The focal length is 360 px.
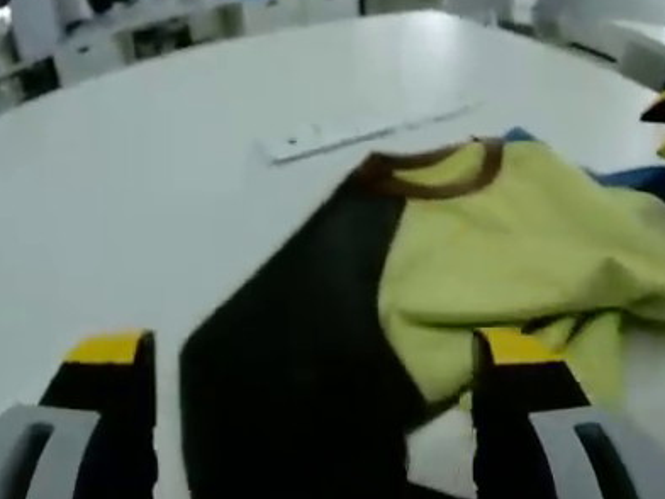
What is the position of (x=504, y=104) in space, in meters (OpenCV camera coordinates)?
(0.222, -0.173, 0.392)

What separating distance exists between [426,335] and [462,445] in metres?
0.06

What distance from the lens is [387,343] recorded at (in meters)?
0.17

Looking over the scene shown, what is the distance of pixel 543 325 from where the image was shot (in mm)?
169

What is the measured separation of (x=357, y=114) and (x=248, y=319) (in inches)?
10.96

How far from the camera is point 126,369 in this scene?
8.4cm

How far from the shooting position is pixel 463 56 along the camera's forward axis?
1.767ft

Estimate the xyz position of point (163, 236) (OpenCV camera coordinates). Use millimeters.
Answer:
(-125, -6, 249)

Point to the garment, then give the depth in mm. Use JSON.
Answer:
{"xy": [501, 250], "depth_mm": 218}

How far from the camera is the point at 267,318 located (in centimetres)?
18.4

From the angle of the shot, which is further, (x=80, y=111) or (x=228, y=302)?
(x=80, y=111)

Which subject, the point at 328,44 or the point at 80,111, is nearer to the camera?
the point at 80,111

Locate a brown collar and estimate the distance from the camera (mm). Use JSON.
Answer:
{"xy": [424, 167], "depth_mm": 284}

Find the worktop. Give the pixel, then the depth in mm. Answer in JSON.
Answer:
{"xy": [60, 211], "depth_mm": 275}

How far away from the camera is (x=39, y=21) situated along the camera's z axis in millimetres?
1162

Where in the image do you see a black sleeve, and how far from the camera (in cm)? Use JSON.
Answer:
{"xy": [297, 379], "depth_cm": 15.6}

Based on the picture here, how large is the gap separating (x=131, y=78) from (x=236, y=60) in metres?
0.22

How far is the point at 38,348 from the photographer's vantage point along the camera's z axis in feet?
0.57

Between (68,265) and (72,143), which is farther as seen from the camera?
(72,143)

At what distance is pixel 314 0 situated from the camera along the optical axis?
183.3 centimetres

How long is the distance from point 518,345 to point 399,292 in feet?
0.33
